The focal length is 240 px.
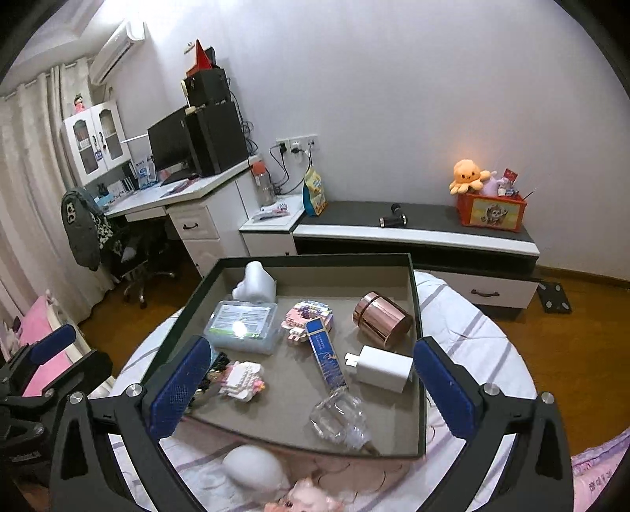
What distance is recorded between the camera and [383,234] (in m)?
0.98

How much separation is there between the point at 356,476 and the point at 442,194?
1268mm

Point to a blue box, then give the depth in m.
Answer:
[326, 357], 0.227 m

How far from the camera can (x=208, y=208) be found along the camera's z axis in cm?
100.6

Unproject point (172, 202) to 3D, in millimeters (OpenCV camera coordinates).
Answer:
(-677, -331, 1022)

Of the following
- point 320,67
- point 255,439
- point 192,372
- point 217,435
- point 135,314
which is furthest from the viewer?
point 135,314

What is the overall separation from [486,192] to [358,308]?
3.238 feet

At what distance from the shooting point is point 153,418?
0.05m

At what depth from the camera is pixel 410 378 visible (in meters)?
0.21

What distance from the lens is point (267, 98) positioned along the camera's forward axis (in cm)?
106.1

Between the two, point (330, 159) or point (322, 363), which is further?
point (330, 159)

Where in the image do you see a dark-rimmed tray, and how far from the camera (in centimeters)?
(311,260), 32.4 centimeters

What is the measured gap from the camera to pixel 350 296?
0.32 meters

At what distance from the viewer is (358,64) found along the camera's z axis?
81.3 centimetres

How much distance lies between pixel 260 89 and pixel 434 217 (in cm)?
112.8

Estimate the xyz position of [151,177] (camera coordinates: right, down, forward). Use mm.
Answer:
(-1370, -803, 1656)

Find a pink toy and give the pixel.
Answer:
(307, 498)

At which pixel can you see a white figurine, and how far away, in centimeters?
(252, 467), 12.7 centimeters

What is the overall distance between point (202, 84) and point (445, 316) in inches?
51.86

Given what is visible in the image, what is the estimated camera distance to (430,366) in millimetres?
88

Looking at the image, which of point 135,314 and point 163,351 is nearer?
point 163,351
